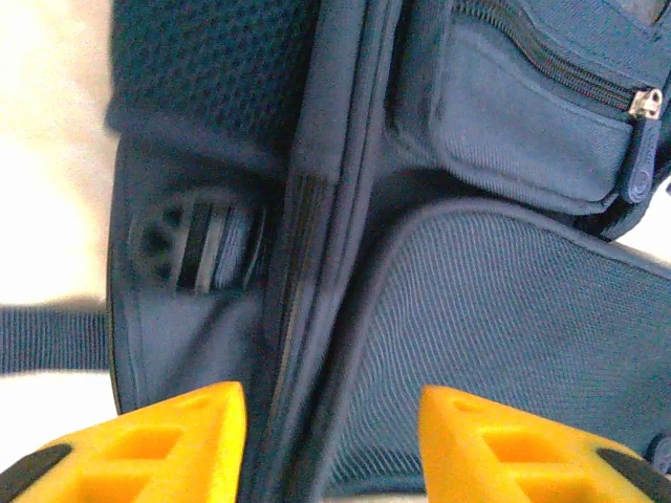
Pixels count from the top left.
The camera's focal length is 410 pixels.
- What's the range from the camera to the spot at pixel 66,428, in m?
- Roughly 0.147 m from the viewpoint.
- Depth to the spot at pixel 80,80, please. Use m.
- Its depth is about 0.125 m.
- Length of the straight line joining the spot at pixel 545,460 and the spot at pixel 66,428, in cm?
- That's roughly 15.5 cm.
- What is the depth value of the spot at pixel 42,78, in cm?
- It's roughly 12.1 cm from the lens.
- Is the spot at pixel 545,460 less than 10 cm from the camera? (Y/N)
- Y
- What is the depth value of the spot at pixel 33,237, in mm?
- Estimated at 129 mm.
